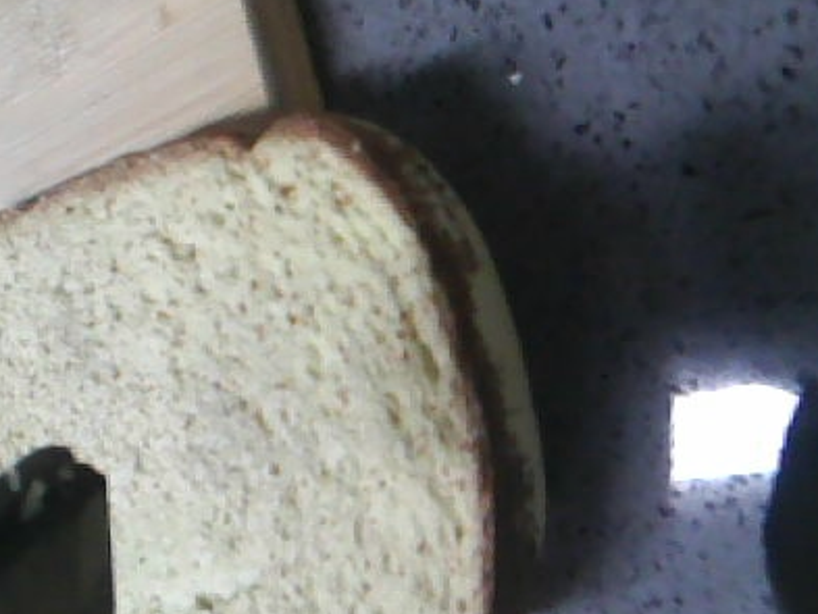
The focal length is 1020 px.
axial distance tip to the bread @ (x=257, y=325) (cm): 7
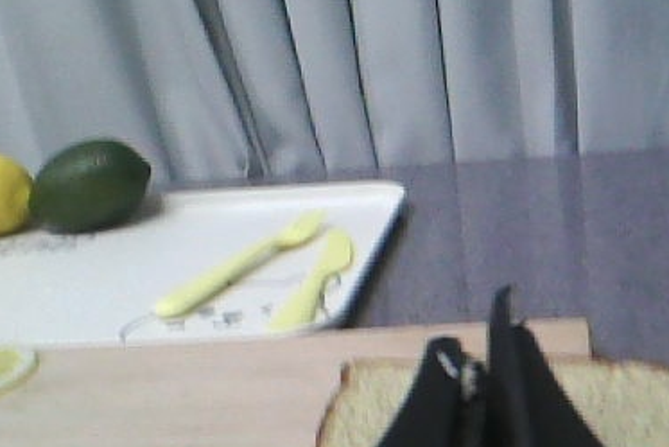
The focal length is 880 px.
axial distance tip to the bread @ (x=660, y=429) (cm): 15
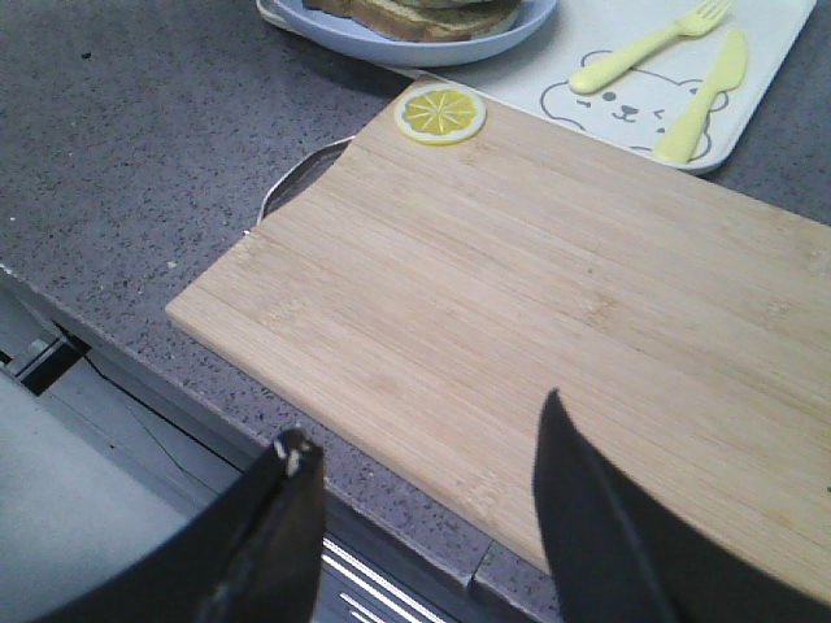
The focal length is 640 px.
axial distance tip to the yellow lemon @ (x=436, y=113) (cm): 33
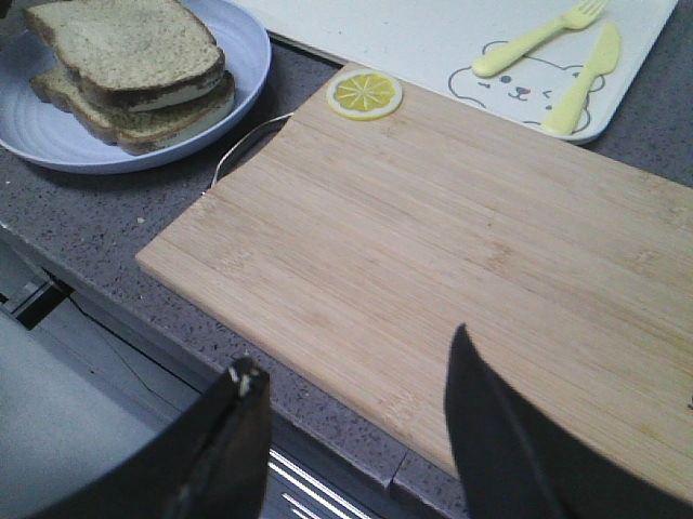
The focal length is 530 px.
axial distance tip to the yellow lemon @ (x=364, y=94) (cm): 33
